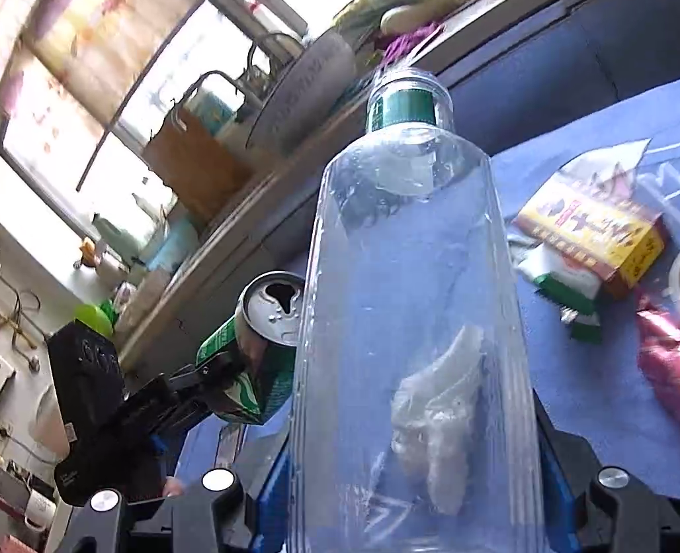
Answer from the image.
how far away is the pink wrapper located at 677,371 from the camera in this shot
About 11.6 cm

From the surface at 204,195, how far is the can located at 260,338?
About 121.6 cm

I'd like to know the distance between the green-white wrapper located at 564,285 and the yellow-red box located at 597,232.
About 5.8 cm

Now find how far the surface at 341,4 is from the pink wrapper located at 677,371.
About 130.7 cm

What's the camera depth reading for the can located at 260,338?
About 22.6 cm

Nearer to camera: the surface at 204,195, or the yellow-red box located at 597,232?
The yellow-red box located at 597,232

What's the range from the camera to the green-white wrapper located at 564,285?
About 19.6 cm

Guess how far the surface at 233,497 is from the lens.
About 7.4 cm

